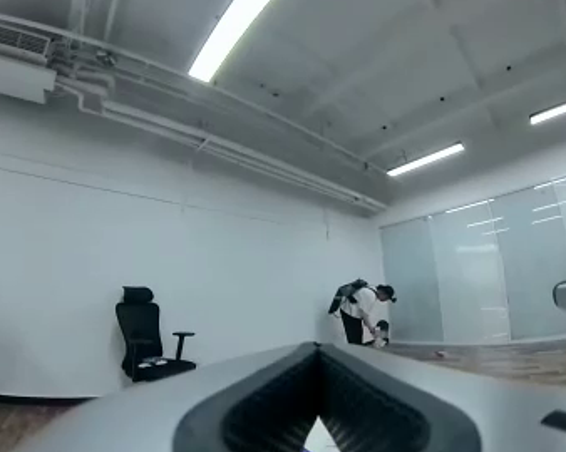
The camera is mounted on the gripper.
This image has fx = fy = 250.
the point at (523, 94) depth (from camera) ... 2.53 meters.
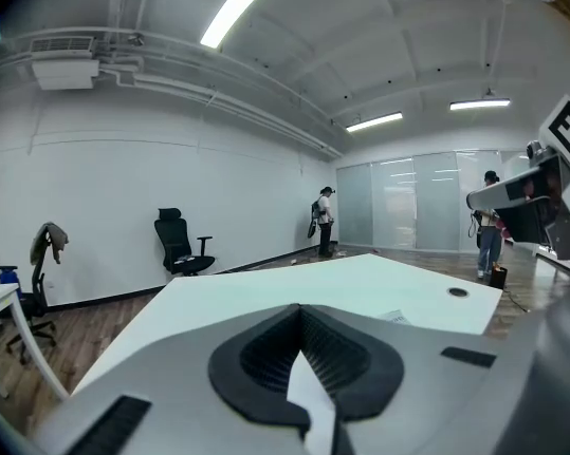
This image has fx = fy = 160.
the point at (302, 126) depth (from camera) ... 3.52 meters.
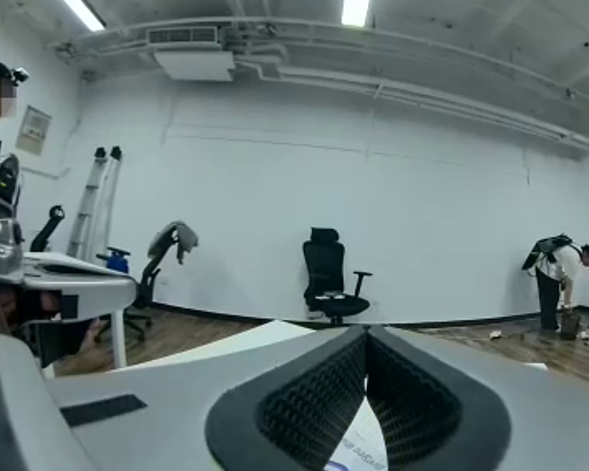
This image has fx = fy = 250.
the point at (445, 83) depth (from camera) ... 2.40 meters.
